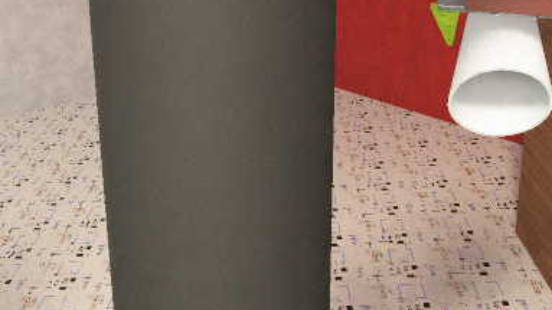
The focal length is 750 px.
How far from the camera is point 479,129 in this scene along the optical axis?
2.353 ft

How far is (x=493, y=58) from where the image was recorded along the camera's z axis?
661mm

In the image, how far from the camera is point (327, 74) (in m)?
0.25

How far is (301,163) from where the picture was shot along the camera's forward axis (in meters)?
0.24

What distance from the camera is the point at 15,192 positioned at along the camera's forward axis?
102.45 inches

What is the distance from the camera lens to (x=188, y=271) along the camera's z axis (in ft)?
0.79

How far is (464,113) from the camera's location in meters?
0.72

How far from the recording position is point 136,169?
0.24 m

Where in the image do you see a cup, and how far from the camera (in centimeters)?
(500, 91), 73.9 centimeters
